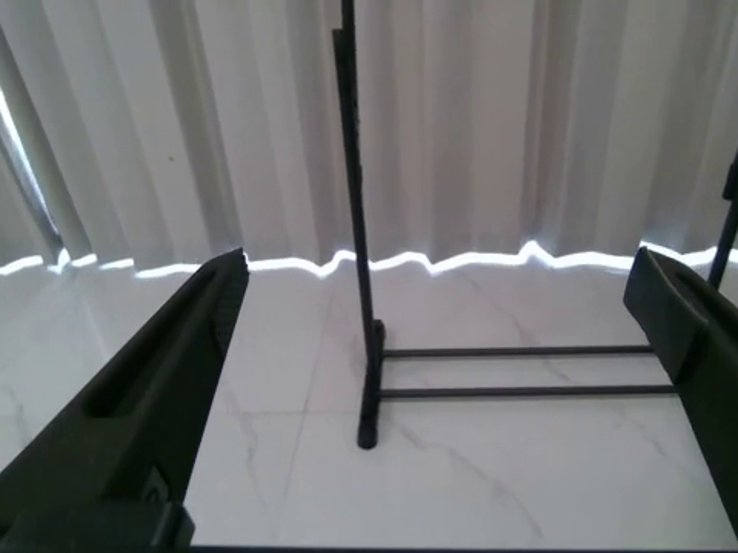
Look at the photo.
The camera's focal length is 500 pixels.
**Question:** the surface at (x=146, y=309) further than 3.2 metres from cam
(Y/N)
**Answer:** N.

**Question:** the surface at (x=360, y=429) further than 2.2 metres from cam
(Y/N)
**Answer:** N.

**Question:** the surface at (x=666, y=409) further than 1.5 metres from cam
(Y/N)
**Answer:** N.

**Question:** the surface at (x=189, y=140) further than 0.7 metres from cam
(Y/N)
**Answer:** Y.

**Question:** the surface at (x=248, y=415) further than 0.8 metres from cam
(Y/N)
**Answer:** Y.

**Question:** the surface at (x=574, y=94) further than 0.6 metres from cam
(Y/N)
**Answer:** Y.

